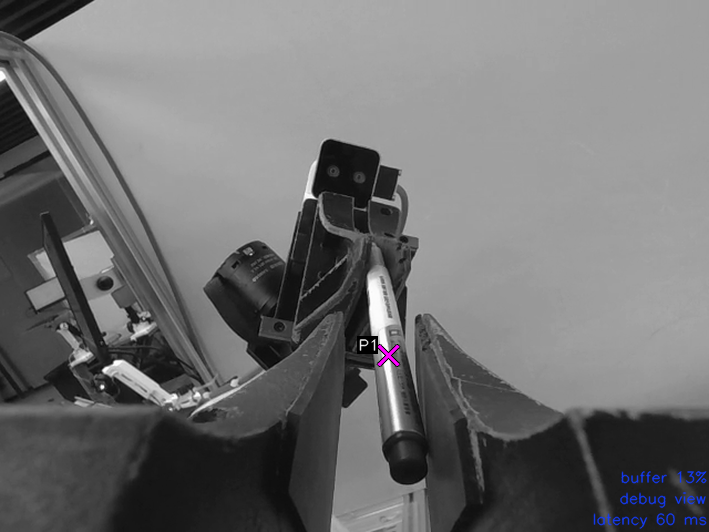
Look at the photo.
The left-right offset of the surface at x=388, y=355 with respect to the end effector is 0.3 cm to the right.
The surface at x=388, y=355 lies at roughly 13.7 cm from the camera.
